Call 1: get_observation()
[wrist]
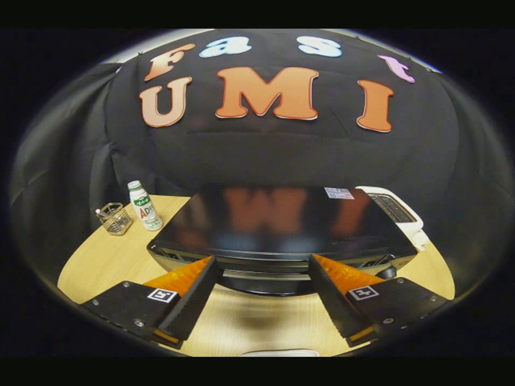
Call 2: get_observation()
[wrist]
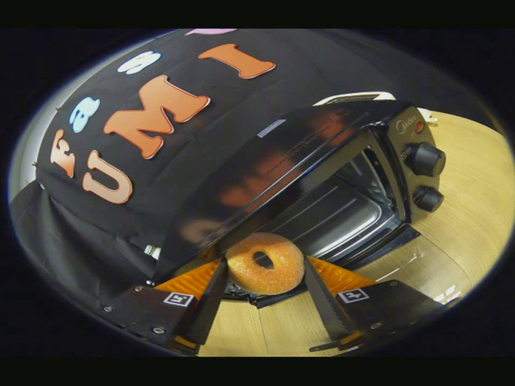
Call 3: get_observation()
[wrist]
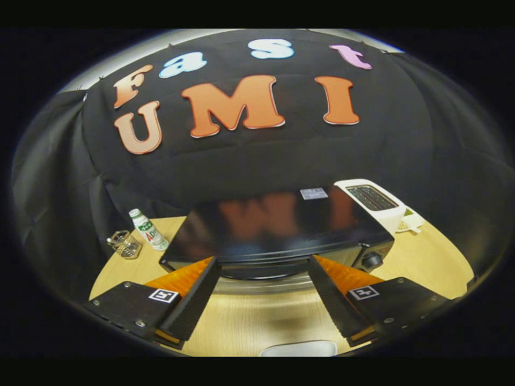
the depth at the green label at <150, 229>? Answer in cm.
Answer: 48 centimeters
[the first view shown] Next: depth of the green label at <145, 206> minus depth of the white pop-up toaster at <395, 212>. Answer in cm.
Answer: 10 centimeters
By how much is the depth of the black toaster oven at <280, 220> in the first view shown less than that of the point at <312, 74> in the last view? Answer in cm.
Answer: 26 centimeters
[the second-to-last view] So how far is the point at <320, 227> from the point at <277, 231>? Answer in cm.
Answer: 8 centimeters
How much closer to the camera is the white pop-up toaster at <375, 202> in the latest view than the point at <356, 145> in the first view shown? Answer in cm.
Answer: 24 centimeters
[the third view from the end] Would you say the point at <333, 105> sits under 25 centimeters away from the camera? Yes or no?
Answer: no
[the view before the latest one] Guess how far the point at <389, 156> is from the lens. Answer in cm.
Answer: 10 centimeters
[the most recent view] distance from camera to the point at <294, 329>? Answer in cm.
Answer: 21 centimeters
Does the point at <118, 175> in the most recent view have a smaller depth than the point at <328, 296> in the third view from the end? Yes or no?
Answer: no
